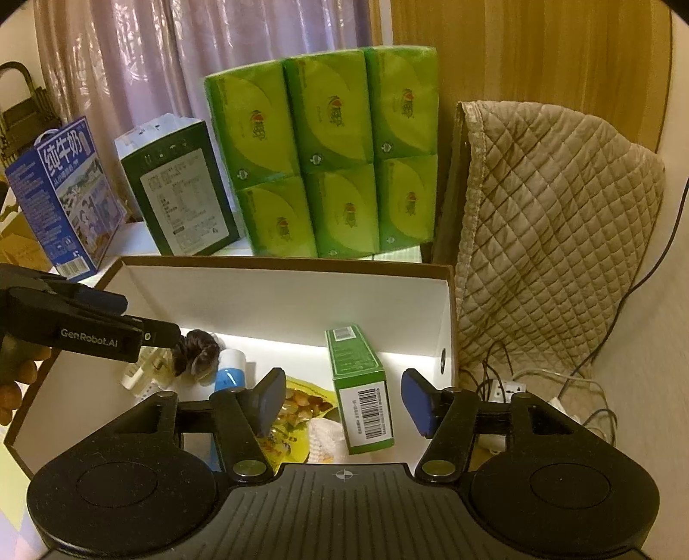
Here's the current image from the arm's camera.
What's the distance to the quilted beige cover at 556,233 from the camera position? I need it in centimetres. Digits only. 44.0
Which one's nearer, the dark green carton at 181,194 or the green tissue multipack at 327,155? green tissue multipack
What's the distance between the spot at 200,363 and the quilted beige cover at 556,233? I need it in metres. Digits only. 0.542
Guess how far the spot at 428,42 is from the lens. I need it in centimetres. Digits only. 32.5
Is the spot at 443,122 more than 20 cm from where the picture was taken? yes
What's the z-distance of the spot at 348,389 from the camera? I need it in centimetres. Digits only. 18.2
